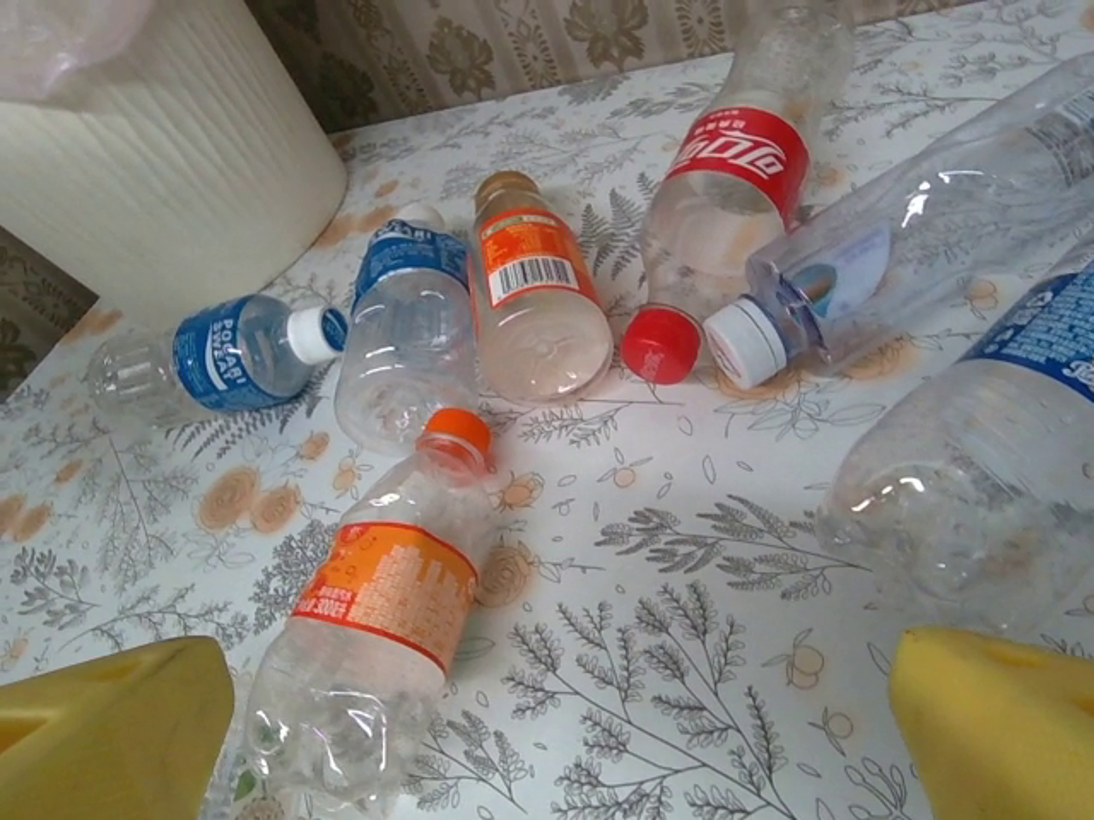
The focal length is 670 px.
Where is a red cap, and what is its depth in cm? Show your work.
Pixel: (662, 340)
Edge pixels: (627, 327), (695, 361)
Size in the image = √((695 - 627)² + (361 - 327)²) = 76 px
Real size ≈ 2.9 cm
Depth = focal length × real size / size in the image = 670 × 2.9 / 76 = 25.6 cm
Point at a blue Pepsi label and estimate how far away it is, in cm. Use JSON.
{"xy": [1046, 333], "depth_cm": 17.9}
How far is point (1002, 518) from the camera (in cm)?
16.1
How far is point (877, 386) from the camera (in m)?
0.258
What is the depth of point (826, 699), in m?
0.201
